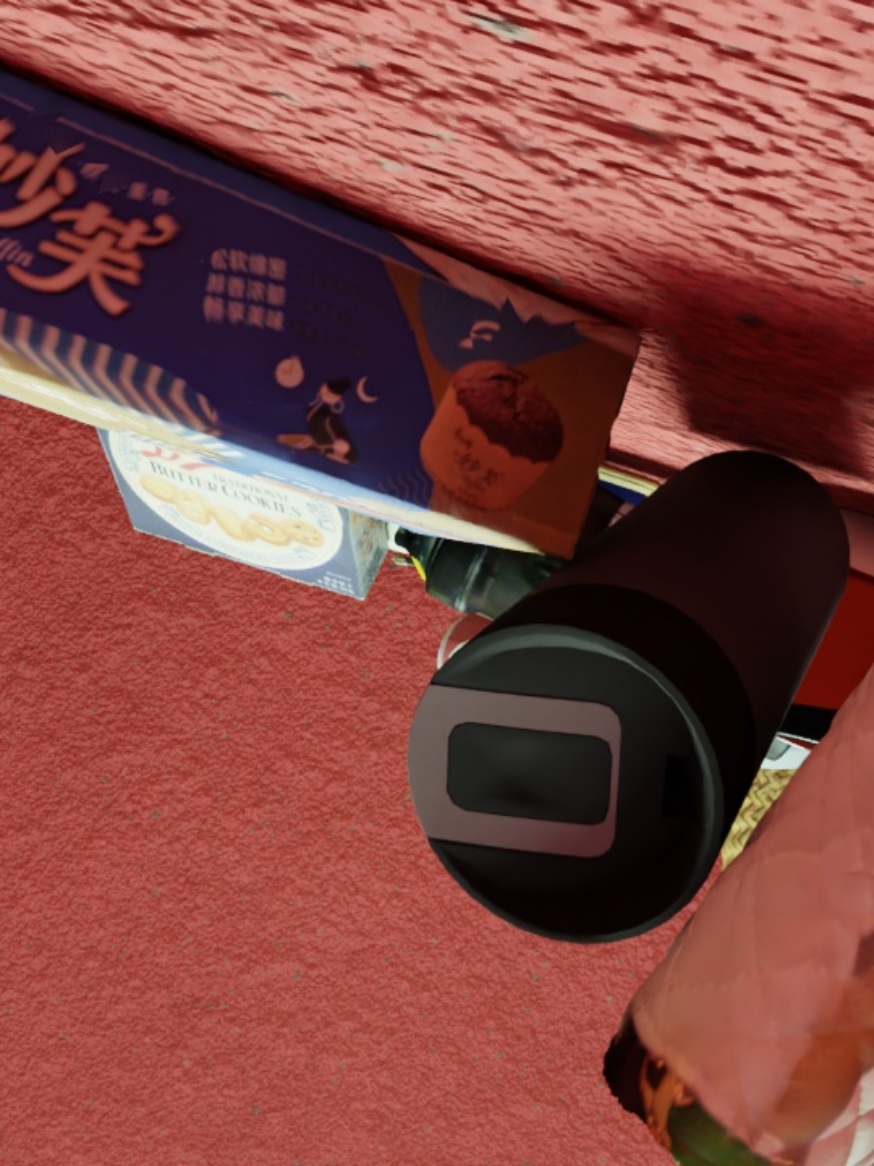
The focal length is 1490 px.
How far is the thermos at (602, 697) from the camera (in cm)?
46.3
